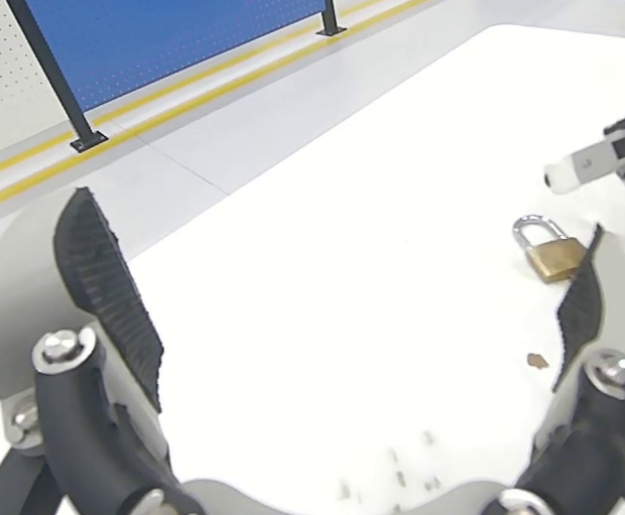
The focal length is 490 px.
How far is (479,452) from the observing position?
11.01 inches

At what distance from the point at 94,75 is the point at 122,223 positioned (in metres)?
0.82

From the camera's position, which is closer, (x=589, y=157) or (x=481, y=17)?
(x=589, y=157)

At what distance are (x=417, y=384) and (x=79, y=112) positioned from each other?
7.069 ft

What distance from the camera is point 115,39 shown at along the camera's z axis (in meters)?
2.04

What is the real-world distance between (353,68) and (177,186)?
43.39 inches

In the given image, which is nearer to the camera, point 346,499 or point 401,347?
point 346,499

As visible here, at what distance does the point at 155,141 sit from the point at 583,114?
6.063ft

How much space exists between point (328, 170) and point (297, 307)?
7.74 inches

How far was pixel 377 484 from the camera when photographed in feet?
0.92

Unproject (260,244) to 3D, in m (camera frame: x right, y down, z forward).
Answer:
(-0.048, -0.013, 0.460)

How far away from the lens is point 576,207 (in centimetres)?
40.8

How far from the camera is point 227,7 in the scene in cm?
228.4

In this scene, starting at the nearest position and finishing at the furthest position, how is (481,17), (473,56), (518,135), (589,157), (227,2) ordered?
(589,157) → (518,135) → (473,56) → (227,2) → (481,17)

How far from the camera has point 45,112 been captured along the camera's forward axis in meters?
2.00

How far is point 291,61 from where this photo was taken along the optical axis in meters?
2.47

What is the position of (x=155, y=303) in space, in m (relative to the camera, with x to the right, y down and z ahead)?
(-0.134, 0.039, 0.430)

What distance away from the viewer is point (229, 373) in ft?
1.18

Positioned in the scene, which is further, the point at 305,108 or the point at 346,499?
the point at 305,108

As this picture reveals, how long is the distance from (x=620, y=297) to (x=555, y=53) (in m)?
0.68

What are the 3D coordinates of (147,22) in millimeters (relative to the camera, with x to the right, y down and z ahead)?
(-732, -1034, 2085)

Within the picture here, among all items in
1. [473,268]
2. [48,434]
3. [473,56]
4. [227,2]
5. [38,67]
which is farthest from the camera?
[227,2]

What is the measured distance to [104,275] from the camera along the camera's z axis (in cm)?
9.9
